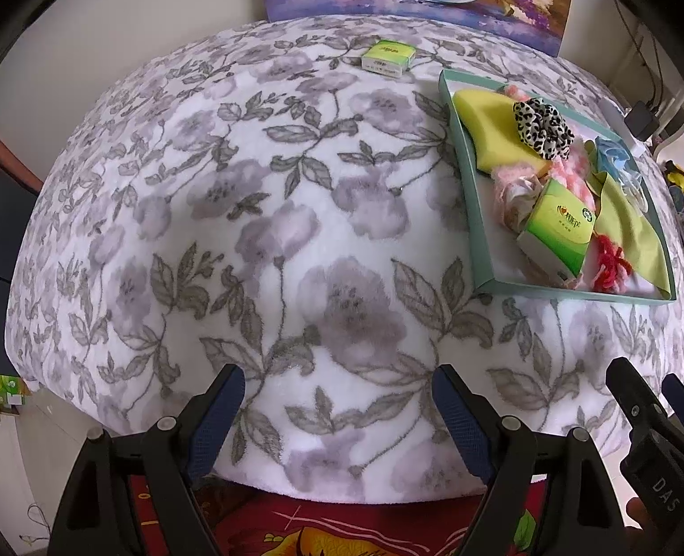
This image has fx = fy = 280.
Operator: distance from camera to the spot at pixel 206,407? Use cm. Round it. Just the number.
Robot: 8
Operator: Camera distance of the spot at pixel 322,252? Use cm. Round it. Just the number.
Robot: 19
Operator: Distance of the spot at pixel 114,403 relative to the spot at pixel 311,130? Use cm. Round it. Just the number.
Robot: 31
